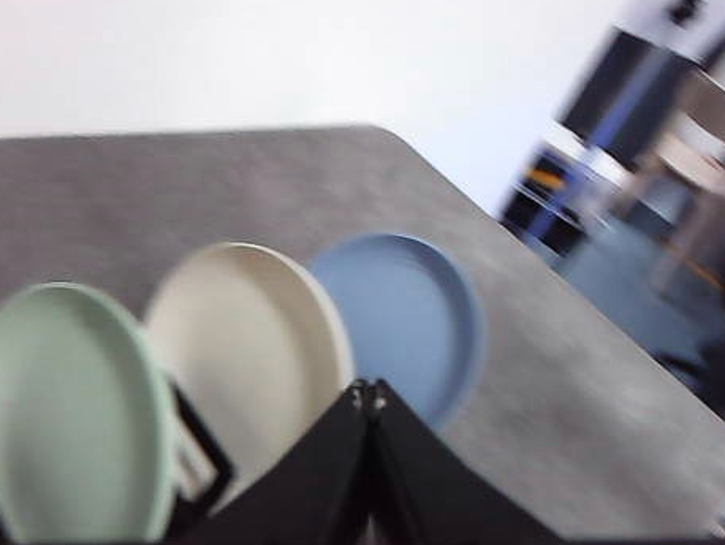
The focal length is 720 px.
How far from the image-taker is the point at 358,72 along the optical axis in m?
1.096

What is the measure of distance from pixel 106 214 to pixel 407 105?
62.5 cm

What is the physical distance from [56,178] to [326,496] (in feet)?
2.552

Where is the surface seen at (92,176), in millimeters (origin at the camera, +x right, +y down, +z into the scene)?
(-303, -108, 811)

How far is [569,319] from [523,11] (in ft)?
1.932

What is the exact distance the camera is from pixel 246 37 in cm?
91.6

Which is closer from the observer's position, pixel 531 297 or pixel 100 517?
pixel 100 517

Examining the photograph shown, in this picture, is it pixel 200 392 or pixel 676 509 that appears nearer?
pixel 200 392

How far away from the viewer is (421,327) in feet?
2.088

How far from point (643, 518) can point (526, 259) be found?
42.8cm

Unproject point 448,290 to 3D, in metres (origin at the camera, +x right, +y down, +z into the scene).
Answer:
(0.076, 0.016, 0.628)

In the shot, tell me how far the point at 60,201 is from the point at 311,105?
0.441 meters

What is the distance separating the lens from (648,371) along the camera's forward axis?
0.962 meters

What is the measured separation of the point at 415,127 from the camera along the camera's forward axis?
1296mm

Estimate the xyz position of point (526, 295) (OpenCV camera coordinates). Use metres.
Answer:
(0.225, 0.032, 0.987)

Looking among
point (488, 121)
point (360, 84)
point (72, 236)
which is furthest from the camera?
point (488, 121)

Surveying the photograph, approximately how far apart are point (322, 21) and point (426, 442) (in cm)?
95.0

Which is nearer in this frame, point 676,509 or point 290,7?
point 676,509

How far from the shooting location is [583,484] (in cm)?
74.6

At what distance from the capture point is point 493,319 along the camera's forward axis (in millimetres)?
909

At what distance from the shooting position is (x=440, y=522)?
82 mm

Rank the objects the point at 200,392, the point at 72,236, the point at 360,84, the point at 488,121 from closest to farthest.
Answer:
the point at 200,392, the point at 72,236, the point at 360,84, the point at 488,121

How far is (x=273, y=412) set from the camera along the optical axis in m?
0.523
